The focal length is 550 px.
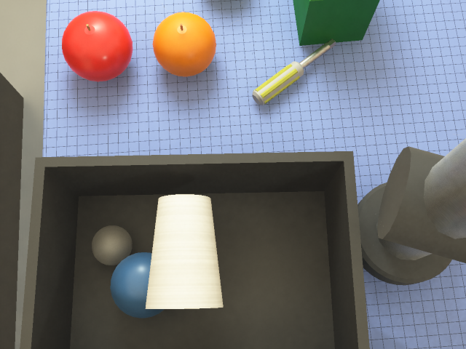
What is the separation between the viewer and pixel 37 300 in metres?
0.49

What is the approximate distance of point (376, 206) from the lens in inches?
23.31

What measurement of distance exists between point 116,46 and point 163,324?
1.020 ft

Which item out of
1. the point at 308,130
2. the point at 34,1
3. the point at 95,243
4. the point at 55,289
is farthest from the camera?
the point at 34,1

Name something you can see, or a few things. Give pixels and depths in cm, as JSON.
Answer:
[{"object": "screwdriver", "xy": [287, 75], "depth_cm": 64.9}, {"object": "cup", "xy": [184, 255], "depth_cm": 49.6}]

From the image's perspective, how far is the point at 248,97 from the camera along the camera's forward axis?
2.183 feet

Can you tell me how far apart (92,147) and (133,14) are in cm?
18.2

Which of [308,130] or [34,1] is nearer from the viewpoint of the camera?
[308,130]

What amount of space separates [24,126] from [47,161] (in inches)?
42.52

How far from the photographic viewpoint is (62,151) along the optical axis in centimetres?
64.7

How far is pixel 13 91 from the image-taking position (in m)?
1.46

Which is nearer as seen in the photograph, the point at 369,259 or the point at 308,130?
the point at 369,259

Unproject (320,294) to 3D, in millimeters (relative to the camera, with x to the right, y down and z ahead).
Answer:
(95, 130, 599)

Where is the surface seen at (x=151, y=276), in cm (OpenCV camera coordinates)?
(-7.6, 9.4, 50.8)

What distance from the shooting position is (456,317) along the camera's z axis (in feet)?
1.95

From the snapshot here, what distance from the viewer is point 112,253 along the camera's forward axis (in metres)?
0.57

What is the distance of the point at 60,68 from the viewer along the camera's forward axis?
2.219ft

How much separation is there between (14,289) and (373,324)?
1.06 m
